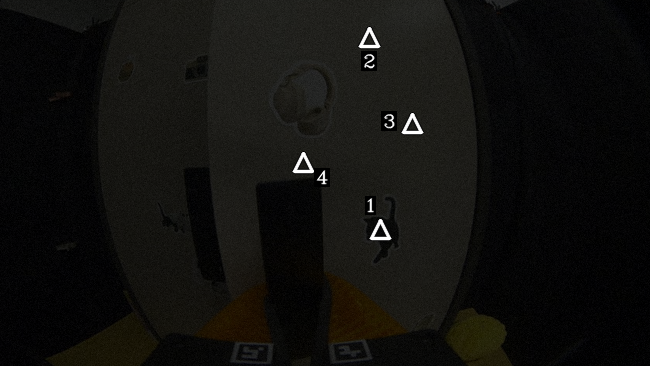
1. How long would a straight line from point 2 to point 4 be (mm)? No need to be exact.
approximately 106 millimeters
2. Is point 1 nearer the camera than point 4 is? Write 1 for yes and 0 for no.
0
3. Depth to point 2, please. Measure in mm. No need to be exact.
approximately 124 millimeters
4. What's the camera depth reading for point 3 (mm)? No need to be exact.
approximately 143 millimeters
